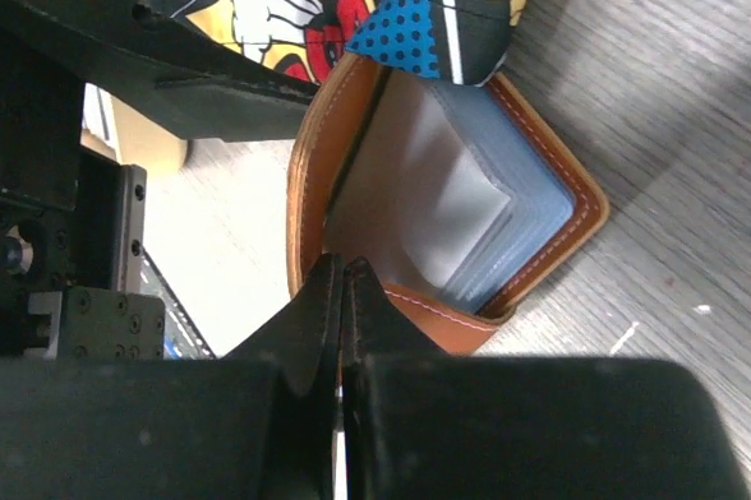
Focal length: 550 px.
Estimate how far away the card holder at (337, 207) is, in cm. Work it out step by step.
True size ≈ 7.6 cm
Opposite edges: (294, 147), (575, 249)
Size in pixels = √((575 − 294)² + (249 − 147)²) = 299 px
Distance from the camera = focal length × true size ÷ size in pixels = 550 × 7.6 ÷ 299 = 14.0 cm
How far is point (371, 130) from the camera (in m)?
0.15
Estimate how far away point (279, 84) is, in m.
0.17
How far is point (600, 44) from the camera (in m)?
0.13
